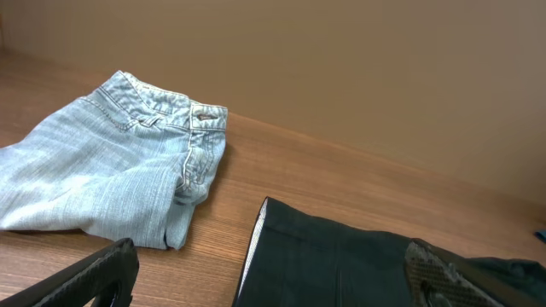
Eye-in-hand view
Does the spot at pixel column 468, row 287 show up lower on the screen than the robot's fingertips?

Yes

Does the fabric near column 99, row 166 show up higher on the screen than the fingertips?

Yes

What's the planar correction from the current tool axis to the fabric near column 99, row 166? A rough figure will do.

Left 8 inches; down 3 inches

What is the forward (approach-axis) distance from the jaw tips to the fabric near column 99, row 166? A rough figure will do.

8 inches

